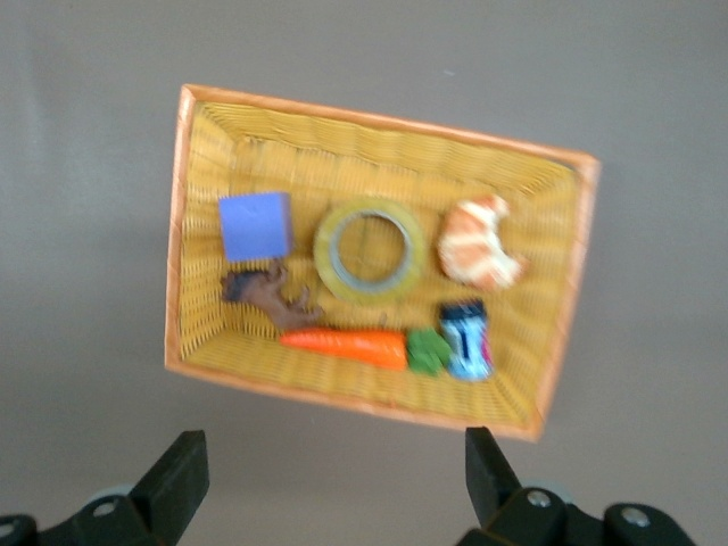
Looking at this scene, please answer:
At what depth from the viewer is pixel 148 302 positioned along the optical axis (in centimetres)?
50.2

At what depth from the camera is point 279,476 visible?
523mm

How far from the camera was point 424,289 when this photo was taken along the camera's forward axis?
483 mm

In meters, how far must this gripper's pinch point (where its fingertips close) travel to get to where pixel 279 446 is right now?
0.393

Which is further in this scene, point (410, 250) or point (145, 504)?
point (410, 250)

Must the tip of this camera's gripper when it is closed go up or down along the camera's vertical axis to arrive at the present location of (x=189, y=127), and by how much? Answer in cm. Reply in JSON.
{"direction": "up", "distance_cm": 19.0}

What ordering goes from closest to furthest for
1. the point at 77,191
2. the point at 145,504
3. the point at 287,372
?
1. the point at 145,504
2. the point at 287,372
3. the point at 77,191

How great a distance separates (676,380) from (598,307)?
0.398ft

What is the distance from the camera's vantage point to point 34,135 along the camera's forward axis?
482 mm

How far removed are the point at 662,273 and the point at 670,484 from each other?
0.806 ft

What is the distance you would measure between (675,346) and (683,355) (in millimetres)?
14

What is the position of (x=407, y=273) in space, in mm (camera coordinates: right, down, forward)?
(41, -1, 444)

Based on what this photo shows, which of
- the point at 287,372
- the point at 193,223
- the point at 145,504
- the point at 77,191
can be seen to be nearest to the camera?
the point at 145,504

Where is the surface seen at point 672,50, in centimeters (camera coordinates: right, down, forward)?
(30.5, -22.4, 43.5)

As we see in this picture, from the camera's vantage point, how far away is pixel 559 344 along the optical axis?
1.412 ft

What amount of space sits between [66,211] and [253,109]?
0.270 m

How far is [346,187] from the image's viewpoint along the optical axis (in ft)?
1.523

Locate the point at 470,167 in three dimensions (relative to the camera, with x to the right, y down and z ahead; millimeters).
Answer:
(103, -107, 439)

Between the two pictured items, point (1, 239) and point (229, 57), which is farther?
point (1, 239)

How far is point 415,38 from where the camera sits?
446 mm

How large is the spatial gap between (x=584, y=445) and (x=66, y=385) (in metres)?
0.611

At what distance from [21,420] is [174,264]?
0.324 metres

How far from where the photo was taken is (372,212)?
439 millimetres

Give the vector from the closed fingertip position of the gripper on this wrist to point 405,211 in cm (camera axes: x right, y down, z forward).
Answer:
(4.9, -12.4, 27.7)

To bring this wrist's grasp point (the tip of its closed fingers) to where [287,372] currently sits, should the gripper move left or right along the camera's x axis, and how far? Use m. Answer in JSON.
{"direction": "left", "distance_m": 0.072}

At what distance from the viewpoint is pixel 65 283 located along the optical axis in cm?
50.4
